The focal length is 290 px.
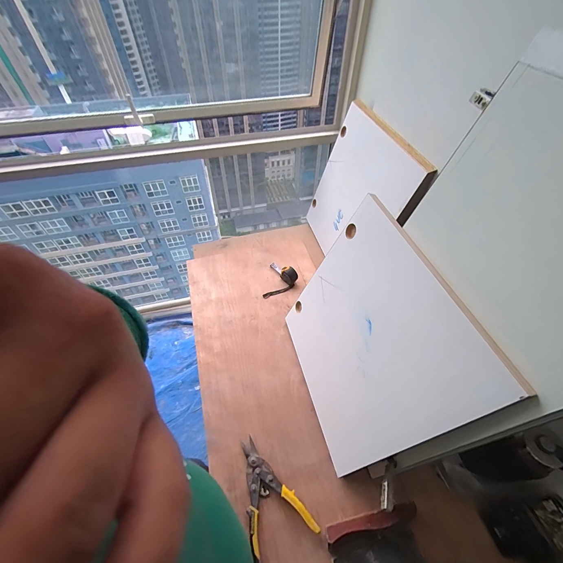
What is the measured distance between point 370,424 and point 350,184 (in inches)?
31.67

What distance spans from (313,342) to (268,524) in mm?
416

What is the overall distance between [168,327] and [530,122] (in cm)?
168.9

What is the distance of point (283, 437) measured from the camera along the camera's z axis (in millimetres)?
718

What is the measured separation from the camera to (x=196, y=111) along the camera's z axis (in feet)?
3.705

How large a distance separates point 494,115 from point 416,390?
0.541m

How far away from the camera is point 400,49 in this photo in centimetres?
78.5

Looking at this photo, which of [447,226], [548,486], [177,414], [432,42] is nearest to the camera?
[447,226]

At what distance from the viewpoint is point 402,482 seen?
663mm

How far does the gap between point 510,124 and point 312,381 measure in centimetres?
67.3

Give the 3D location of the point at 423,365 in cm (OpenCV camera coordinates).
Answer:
(32.3, 19.1, 65.6)

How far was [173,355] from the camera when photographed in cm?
156.2

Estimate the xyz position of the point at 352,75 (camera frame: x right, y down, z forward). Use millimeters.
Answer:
(239, -691, 962)

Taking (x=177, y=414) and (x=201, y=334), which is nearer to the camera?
(x=201, y=334)

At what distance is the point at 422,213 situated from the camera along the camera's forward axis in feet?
1.702

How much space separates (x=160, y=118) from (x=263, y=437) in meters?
1.213

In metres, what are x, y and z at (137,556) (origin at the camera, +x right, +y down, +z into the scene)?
(-0.030, 0.058, 0.060)

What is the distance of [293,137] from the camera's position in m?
1.118

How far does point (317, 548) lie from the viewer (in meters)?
0.583

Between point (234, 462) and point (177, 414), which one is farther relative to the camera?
point (177, 414)

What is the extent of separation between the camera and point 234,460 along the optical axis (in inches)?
26.84

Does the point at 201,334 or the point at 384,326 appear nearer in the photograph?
the point at 384,326

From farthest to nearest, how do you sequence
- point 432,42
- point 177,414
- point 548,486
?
point 177,414, point 432,42, point 548,486
